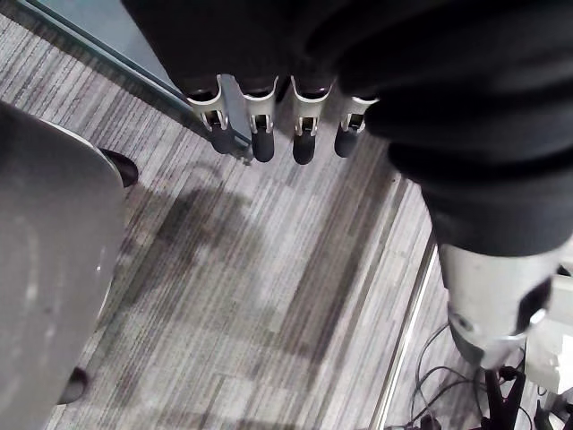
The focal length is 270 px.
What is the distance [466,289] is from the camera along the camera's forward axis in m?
0.097

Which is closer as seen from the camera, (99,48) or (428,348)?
(99,48)

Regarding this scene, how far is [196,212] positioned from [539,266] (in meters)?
0.559

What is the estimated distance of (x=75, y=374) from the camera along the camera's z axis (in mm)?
494

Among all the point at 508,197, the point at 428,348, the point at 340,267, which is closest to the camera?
the point at 508,197

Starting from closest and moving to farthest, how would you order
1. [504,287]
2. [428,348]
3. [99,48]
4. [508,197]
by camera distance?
[508,197] < [504,287] < [99,48] < [428,348]

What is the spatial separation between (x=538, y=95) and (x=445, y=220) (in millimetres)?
39

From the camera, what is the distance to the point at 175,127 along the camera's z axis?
531 millimetres

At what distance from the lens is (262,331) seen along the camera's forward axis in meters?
0.639

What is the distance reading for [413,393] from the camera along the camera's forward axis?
33.31 inches

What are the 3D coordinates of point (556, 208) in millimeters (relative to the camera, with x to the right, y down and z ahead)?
(61, -3, 64)

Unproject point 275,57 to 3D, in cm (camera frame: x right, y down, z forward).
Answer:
(-0.5, -4.4, 7.3)

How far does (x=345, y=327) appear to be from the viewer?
0.737 metres

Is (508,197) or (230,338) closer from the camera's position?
(508,197)

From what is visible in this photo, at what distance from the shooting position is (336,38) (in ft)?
0.199

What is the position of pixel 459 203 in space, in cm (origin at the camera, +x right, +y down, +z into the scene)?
(4.3, -0.5, 7.2)

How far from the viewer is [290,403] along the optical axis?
0.679 meters

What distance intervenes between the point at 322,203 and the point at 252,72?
0.615 meters

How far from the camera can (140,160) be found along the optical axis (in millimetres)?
511

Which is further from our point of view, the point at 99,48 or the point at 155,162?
the point at 155,162

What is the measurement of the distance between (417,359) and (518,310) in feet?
2.958

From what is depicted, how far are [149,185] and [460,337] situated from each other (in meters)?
0.548

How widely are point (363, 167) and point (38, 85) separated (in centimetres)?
67.5
